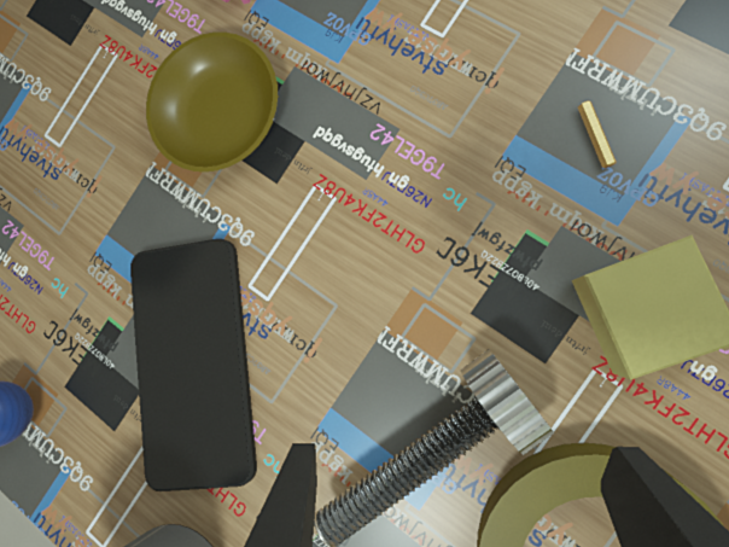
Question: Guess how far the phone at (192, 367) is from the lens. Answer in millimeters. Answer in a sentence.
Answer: The distance between the lens and the phone at (192, 367) is 294 mm.

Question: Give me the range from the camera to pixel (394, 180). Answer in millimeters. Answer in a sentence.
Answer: In this image, the depth of pixel (394, 180) is roughly 288 mm.

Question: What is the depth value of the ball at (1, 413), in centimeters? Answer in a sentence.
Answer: The distance between the lens and the ball at (1, 413) is 29.2 cm.

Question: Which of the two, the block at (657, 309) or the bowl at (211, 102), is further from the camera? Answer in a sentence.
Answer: Between the block at (657, 309) and the bowl at (211, 102), the more distant from the lens is the bowl.

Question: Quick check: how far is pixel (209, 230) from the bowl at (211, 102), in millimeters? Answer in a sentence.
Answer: The direct distance between pixel (209, 230) and the bowl at (211, 102) works out to 79 mm.

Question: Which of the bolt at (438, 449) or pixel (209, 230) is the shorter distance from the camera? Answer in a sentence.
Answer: Looking at the bolt at (438, 449) and pixel (209, 230), what sits nearer the lens is the bolt at (438, 449).

